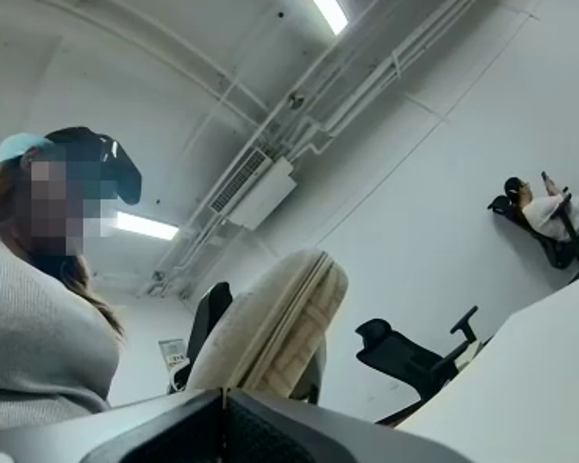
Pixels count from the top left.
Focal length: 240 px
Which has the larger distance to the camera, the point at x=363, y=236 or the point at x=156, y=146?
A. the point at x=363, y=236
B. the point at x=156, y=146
A. the point at x=363, y=236
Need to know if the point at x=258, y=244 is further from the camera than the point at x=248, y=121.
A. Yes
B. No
A. Yes
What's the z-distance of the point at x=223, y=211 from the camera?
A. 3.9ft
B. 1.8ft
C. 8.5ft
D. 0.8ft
C. 8.5ft
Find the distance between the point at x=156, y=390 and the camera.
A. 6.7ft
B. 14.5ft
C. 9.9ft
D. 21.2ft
A. 6.7ft
